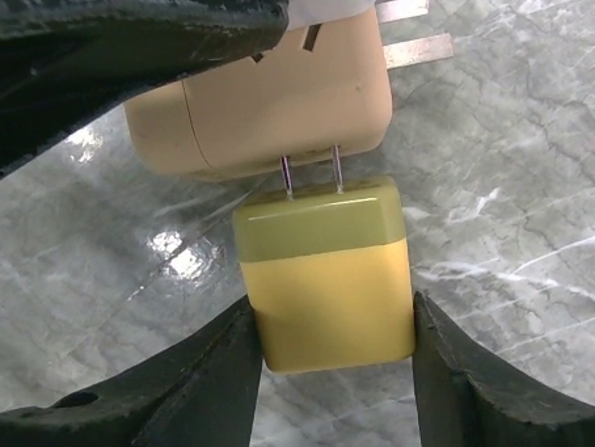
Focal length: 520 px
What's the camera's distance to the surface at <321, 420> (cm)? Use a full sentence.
The surface at <321, 420> appears at a camera distance of 16.9 centimeters.

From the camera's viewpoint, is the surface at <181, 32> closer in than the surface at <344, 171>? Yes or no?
Yes.

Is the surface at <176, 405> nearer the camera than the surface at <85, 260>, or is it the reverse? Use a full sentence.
From the camera's viewpoint, the closer of the surface at <176, 405> and the surface at <85, 260> is the surface at <176, 405>.

